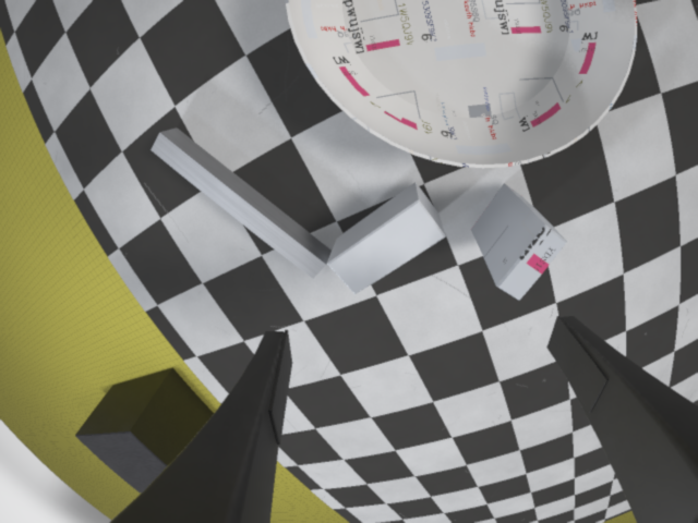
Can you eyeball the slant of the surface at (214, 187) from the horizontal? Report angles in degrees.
0

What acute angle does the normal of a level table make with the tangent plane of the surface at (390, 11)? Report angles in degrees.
90

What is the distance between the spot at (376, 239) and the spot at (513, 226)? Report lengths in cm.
5.9

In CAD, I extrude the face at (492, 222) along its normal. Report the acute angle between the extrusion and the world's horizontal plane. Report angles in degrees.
0

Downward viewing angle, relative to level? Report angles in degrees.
62

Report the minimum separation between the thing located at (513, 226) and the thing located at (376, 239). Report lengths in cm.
1.9

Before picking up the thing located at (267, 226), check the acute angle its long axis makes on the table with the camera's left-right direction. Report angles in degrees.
39

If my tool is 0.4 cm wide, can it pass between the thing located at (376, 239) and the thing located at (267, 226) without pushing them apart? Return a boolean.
true

